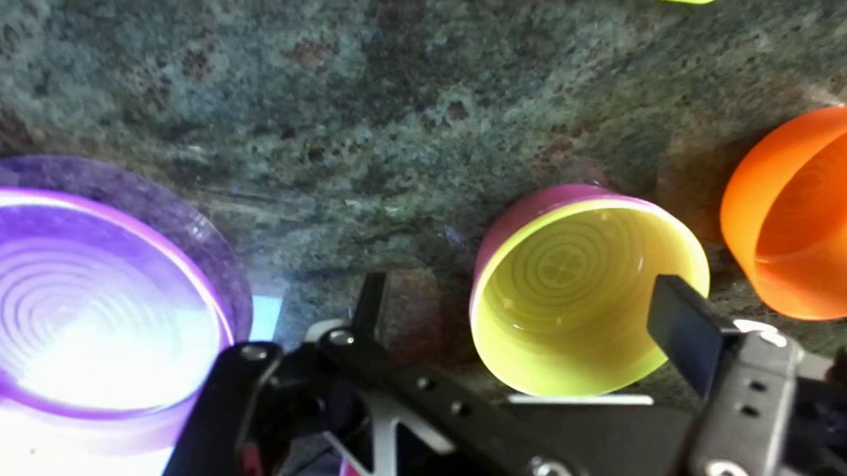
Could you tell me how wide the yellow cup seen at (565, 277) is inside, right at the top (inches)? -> 4.4 in
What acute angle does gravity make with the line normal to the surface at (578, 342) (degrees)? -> 71 deg
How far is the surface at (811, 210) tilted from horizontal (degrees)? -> 4 deg
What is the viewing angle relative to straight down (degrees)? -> 29 deg
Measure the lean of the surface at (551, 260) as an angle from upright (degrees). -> 89 deg
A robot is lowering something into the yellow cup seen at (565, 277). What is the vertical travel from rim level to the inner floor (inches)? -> 1.9 in
